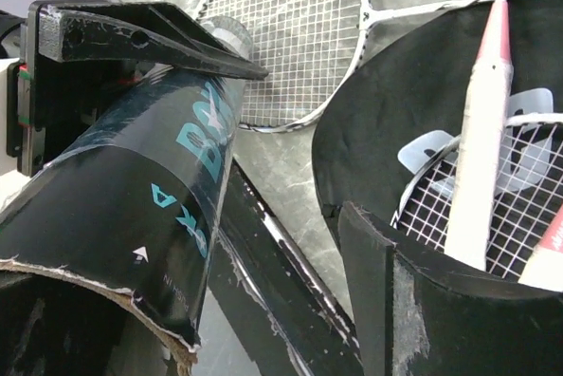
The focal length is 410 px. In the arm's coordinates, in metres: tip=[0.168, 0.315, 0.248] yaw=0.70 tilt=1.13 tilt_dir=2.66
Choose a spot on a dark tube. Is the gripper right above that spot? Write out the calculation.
Dark tube: at (124, 190)
Where the gripper would land: (243, 210)
Offset right in the image ≈ 0.003 m
Offset up in the image ≈ 0.005 m
Image right, in the arm's axes = (cos(yaw), sin(yaw)) = (cos(0.70), sin(0.70)) = (0.765, 0.644)
Image up, in the arm's axes = (-sin(yaw), cos(yaw)) = (-0.644, 0.765)
Move = offset right × image right + offset up × image up = 0.003 × (0.765, 0.644) + 0.005 × (-0.644, 0.765) = (-0.001, 0.006) m
Goal = tip + move = (0.168, 0.315) + (-0.001, 0.006) = (0.167, 0.321) m
Distance to move = √((-0.001)² + 0.006²) = 0.006 m
Lined up (within 0.02 m)? 0.006 < 0.02, so yes
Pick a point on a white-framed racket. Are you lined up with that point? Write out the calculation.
White-framed racket: at (552, 190)
Where the gripper would land: (243, 210)
Offset right in the image ≈ 0.080 m
Offset up in the image ≈ 0.013 m
Image right, in the arm's axes = (cos(yaw), sin(yaw)) = (cos(0.70), sin(0.70)) = (0.765, 0.644)
Image up, in the arm's axes = (-sin(yaw), cos(yaw)) = (-0.644, 0.765)
Move = offset right × image right + offset up × image up = 0.080 × (0.765, 0.644) + 0.013 × (-0.644, 0.765) = (0.053, 0.061) m
Goal = tip + move = (0.168, 0.315) + (0.053, 0.061) = (0.221, 0.376) m
Distance to move = √(0.053² + 0.061²) = 0.081 m
Lined up (within 0.02 m)? 0.081 ≥ 0.02, so no
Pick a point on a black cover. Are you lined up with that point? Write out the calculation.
Black cover: at (418, 75)
Where the gripper would land: (243, 210)
Offset right in the image ≈ -0.003 m
Offset up in the image ≈ 0.108 m
Image right, in the arm's axes = (cos(yaw), sin(yaw)) = (cos(0.70), sin(0.70)) = (0.765, 0.644)
Image up, in the arm's axes = (-sin(yaw), cos(yaw)) = (-0.644, 0.765)
Move = offset right × image right + offset up × image up = -0.003 × (0.765, 0.644) + 0.108 × (-0.644, 0.765) = (-0.072, 0.081) m
Goal = tip + move = (0.168, 0.315) + (-0.072, 0.081) = (0.096, 0.396) m
Distance to move = √((-0.072)² + 0.081²) = 0.108 m
Lined up (within 0.02 m)? 0.108 ≥ 0.02, so no
